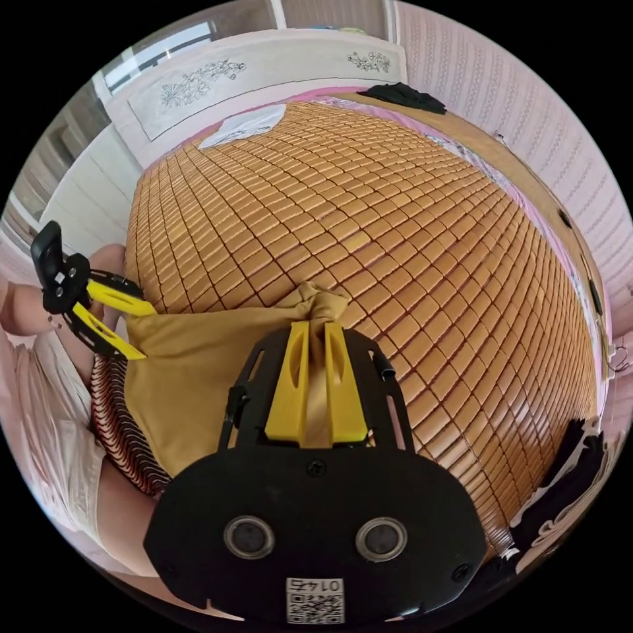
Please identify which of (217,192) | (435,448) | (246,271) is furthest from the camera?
(217,192)

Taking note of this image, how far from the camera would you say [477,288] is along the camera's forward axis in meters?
0.187

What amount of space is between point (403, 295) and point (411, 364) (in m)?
0.075

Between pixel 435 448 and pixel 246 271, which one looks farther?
pixel 246 271

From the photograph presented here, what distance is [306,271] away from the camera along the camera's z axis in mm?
198

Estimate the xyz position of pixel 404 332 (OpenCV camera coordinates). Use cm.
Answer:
(8.8, 1.1, 17.7)

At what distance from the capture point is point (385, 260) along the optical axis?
203 mm

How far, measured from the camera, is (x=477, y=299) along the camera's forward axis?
0.184 meters

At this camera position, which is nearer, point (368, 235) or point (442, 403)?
point (442, 403)

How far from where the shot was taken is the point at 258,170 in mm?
268

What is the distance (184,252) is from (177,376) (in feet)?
0.591

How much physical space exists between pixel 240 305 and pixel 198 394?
105 millimetres

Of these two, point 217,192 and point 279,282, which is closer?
point 279,282

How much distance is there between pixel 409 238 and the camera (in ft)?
0.697

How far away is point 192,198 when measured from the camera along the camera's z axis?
259 mm

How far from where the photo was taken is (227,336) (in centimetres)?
17.1

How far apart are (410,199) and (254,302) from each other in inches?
10.89

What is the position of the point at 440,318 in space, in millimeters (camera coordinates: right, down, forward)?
(138, -3, 181)

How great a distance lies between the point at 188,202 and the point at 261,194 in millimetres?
163

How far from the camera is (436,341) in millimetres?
174

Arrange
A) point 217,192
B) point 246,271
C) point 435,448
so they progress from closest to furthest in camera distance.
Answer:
point 435,448 < point 246,271 < point 217,192

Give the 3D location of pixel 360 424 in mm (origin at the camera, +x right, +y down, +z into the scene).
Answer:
(15, 37, 61)
